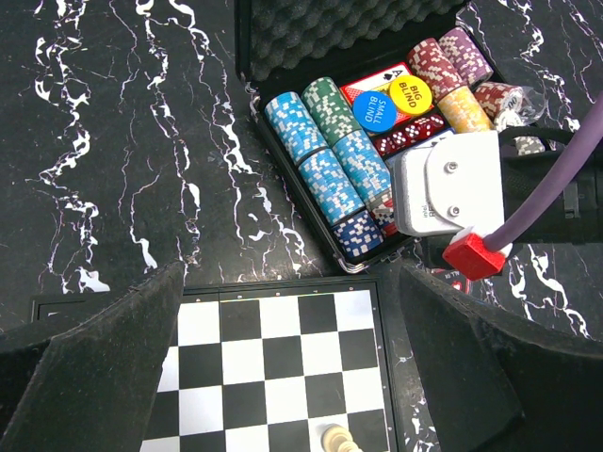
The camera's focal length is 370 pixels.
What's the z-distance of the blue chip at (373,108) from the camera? around 0.399 metres
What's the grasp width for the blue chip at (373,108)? around 0.049 metres
